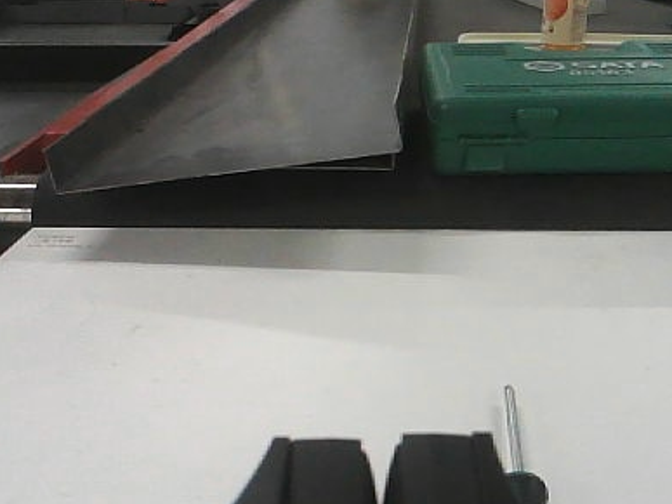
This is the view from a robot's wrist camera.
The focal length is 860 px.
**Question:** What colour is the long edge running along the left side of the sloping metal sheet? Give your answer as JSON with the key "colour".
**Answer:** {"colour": "red"}

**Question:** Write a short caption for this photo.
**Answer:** Robot gripper above a workbench

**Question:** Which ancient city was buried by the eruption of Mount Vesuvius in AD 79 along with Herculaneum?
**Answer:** Pompeii

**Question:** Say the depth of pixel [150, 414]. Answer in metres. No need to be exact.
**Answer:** About 0.52 metres from the camera.

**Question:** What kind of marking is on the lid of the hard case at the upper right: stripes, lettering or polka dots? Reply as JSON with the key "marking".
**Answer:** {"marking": "lettering"}

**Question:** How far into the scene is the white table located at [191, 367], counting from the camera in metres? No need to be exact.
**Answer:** It's roughly 0.57 metres from the lens.

